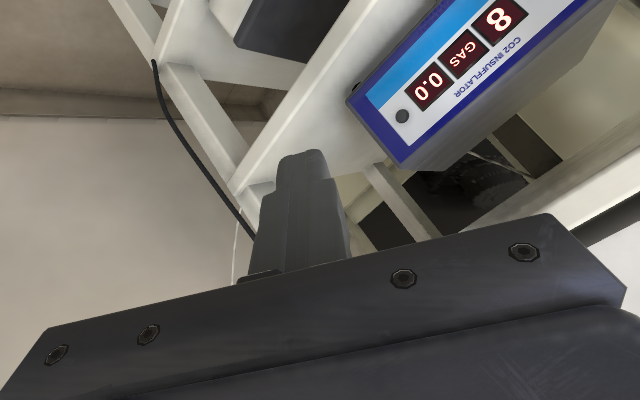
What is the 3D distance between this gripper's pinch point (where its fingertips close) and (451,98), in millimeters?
302

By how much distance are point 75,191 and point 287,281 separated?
912 mm

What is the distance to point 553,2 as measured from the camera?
0.340m

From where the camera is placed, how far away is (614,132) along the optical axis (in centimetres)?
48.6

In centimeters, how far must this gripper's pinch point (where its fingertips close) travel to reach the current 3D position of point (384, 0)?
28.8

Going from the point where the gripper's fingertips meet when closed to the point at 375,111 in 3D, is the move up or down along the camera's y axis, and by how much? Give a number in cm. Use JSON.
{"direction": "up", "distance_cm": 10.0}

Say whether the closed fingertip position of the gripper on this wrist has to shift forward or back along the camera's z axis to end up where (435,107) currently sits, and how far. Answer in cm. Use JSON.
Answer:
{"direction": "forward", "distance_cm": 24.6}

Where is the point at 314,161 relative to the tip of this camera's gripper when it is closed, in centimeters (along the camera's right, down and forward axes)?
(0.4, -0.2, -1.8)

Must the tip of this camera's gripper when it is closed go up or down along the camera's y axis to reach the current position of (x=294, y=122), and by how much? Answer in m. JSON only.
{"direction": "up", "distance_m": 0.089}

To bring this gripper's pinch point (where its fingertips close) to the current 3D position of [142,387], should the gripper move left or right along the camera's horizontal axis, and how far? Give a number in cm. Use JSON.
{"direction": "left", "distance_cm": 2.4}

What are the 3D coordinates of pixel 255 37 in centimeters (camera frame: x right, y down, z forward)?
(-10.0, -25.2, 53.0)

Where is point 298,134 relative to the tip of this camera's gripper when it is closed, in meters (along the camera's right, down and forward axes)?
(-0.024, -0.080, 0.330)

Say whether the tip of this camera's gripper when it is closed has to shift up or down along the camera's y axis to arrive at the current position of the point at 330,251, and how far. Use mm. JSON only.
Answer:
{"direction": "down", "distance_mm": 27}

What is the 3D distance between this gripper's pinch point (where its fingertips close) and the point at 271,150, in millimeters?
332

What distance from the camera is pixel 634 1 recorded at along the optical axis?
532 millimetres

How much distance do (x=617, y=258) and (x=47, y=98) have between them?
1171 mm

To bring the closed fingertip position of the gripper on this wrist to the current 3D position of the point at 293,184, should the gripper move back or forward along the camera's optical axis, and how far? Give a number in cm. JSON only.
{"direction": "back", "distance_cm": 2.8}

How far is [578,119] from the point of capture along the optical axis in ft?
2.829

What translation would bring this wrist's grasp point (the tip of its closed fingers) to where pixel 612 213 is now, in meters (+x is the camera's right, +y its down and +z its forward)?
(0.257, 0.025, 0.137)

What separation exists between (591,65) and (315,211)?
1.033 metres
